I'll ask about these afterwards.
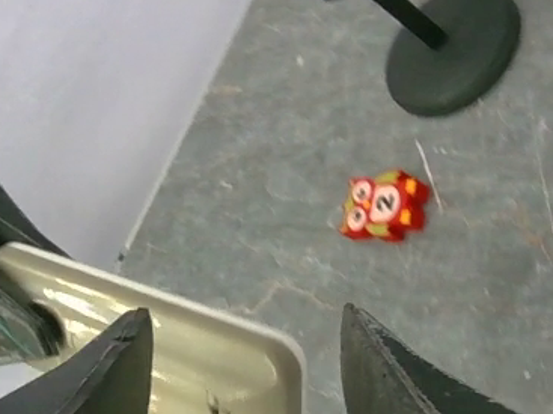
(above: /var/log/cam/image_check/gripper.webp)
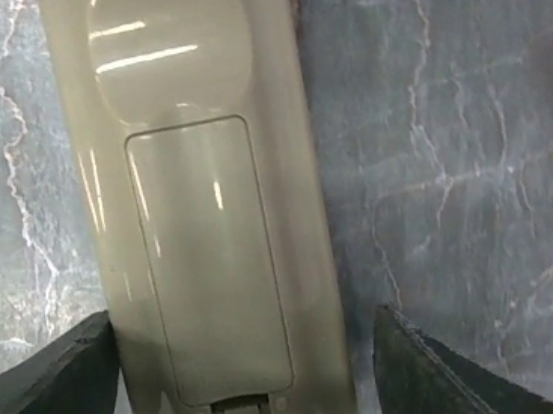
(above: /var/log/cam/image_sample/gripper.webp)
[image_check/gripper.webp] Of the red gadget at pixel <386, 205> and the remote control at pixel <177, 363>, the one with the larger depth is the red gadget.
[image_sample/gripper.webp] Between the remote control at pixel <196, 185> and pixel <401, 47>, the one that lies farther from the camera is pixel <401, 47>.
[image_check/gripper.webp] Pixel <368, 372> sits 111 millimetres from the camera.
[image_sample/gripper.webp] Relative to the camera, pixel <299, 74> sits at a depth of 129 millimetres.
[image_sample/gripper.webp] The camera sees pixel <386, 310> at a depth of 141 millimetres.
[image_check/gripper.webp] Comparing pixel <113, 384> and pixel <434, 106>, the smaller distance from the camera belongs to pixel <113, 384>.
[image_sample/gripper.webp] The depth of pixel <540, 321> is 156 millimetres.
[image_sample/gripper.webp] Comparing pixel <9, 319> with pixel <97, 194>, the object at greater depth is pixel <9, 319>.
